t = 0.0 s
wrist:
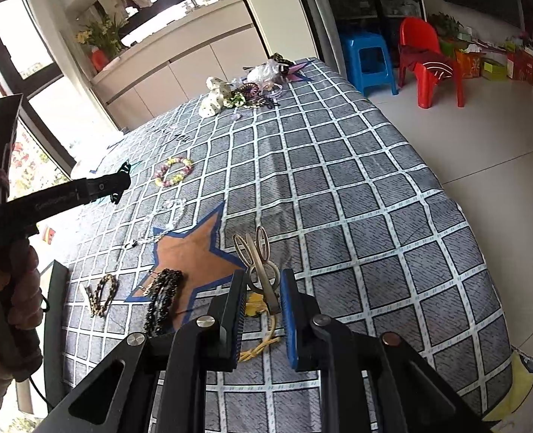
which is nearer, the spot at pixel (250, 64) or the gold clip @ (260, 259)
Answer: The gold clip @ (260, 259)
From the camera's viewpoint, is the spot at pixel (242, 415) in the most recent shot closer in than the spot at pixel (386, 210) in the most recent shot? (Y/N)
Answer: Y
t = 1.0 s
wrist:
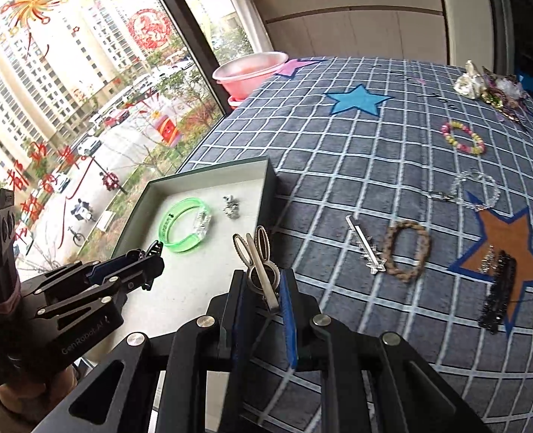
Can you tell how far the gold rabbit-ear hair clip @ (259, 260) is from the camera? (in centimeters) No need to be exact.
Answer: 13 cm
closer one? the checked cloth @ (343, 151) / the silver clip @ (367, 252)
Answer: The silver clip
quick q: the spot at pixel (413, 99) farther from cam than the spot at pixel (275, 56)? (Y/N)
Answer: N
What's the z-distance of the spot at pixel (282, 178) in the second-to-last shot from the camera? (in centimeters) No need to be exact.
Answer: 26 cm
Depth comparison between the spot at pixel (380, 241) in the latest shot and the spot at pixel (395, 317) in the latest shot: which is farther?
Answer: The spot at pixel (380, 241) in the latest shot
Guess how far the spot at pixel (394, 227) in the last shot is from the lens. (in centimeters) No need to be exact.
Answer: 20 cm
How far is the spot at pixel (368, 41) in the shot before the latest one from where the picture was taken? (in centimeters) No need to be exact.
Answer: 100 cm
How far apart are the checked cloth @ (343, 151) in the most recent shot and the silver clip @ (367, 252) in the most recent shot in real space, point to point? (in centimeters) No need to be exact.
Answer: 15 cm
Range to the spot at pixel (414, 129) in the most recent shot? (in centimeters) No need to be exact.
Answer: 27 cm
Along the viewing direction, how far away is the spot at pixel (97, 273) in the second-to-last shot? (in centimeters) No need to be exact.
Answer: 27 cm
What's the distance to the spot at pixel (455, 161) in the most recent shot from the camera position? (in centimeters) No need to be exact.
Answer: 21 cm
